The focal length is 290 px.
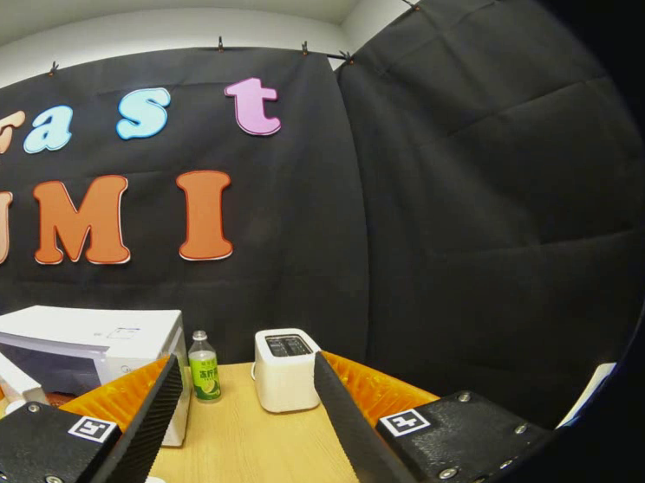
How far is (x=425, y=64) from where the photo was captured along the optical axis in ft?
2.345

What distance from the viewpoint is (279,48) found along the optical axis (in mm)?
979

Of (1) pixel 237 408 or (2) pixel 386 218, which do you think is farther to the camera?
(2) pixel 386 218

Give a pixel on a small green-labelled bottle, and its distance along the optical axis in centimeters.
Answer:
(203, 366), 50.5 centimeters

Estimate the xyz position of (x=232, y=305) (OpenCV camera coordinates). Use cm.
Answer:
(-26.7, 22.5, 79.9)

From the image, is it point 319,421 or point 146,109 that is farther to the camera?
point 146,109

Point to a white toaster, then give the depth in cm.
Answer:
(284, 369), 46.3 cm

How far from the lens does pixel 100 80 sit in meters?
0.623

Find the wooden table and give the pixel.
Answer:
(249, 461)

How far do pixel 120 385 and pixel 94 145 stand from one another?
3.117 ft

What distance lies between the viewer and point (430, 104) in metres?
0.766

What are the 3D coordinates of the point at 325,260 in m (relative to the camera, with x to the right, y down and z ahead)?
(0.011, 0.072, 0.917)

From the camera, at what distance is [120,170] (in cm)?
67.2

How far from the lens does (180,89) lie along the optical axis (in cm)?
76.1

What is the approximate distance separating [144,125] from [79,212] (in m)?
0.399

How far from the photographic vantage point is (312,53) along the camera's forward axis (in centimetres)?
104.1

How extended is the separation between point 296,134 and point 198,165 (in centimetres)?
37.4

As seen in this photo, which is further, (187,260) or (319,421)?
(187,260)

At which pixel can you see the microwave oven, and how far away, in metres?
(92, 340), 0.290 metres

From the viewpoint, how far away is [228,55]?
854 mm

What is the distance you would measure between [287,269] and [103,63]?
1187mm
